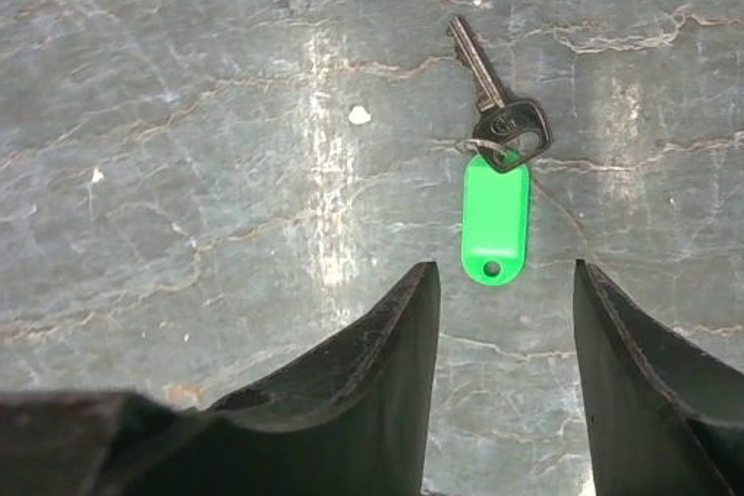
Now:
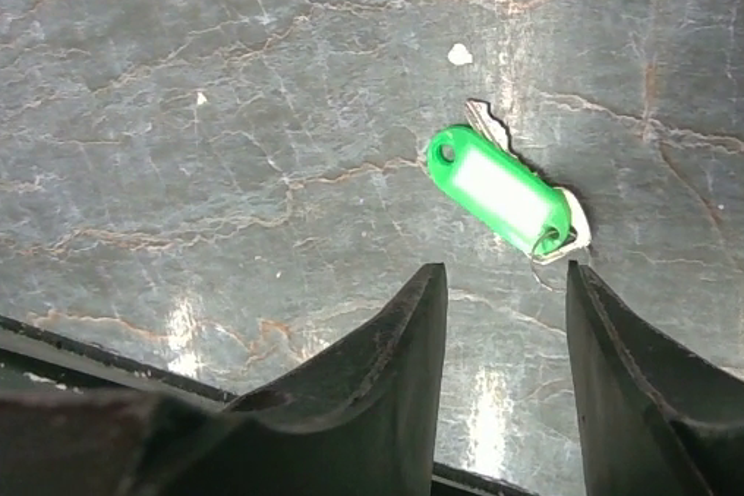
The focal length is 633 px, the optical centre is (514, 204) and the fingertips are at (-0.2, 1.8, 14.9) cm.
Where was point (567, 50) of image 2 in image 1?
[450, 104]
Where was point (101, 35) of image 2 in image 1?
out of view
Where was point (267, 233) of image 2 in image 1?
[173, 297]
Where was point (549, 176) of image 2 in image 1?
[443, 207]
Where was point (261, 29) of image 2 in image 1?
[164, 106]
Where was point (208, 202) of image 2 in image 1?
[105, 277]
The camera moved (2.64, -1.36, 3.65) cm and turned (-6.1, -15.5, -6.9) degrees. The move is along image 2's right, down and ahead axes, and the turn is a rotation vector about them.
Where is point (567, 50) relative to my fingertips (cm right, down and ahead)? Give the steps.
Match in image 1: (450, 104)
Lens distortion: small
Without the rotation = (450, 104) rotated by (6.1, 15.5, 6.9) degrees = (640, 35)
Parallax in x = 640 - 567 = 73 px
Pixels from centre = 640 - 514 = 126 px
Depth = (focal length * move right - pixels from centre * move ahead) / parallax = (633 * 2.64 - 126 * 3.65) / 73 = (1671.12 - 459.9) / 73 = 1211.22 / 73 = 16.6 cm
Right of the camera = (x - centre x) * depth / focal length = (567 - 514) * 16.6 / 633 = 1.4 cm
Down from the camera = (y - centre y) * depth / focal length = (50 - 204) * 16.6 / 633 = -4.0 cm
From the fingertips = (right, down, depth) - fingertips = (1.4, -4.0, 16.6) - (-0.2, 1.8, 14.9) = (1.6, -5.8, 1.7) cm
Is that point where the fingertips would close? no
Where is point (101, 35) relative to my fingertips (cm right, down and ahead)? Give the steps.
Match in image 1: out of view, so can't triangulate
Depth by eye ~ 21.9 cm
Right of the camera ~ -14.5 cm
Down from the camera ~ -5.9 cm
From the fingertips = (right, down, depth) - fingertips = (-14.5, -5.9, 21.9) - (-0.2, 1.8, 14.9) = (-14.3, -7.7, 7.0) cm
Is that point where the fingertips would close? no
